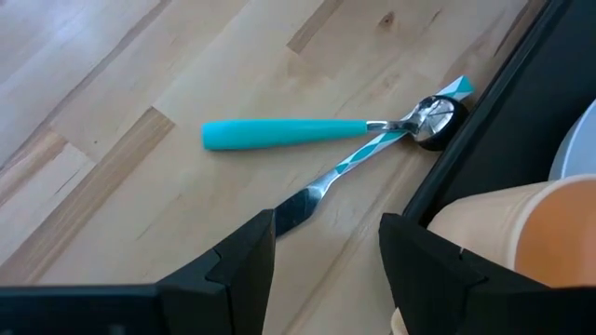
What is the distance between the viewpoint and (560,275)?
0.173 meters

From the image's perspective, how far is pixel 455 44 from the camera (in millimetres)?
235

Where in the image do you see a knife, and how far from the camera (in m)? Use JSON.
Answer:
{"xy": [321, 187], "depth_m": 0.206}

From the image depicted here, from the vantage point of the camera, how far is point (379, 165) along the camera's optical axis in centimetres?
21.4

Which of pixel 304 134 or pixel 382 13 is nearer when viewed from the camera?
pixel 304 134

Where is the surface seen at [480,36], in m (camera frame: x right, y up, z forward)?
(0.144, 0.107, 0.238)

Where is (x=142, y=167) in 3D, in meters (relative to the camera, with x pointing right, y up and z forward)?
(-0.107, 0.002, 0.203)

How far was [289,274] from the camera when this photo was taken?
7.79 inches

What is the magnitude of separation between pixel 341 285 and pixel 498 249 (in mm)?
104

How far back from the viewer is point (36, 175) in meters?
0.198

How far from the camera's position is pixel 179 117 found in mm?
211

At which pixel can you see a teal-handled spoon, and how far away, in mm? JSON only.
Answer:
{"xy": [290, 132], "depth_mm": 204}

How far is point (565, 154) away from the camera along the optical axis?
198mm

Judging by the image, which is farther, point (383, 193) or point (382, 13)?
point (382, 13)

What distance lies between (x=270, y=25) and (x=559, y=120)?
0.762ft

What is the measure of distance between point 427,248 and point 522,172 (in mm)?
196

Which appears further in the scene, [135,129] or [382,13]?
[382,13]

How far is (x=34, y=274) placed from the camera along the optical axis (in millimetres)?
189

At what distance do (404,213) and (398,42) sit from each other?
0.133 meters
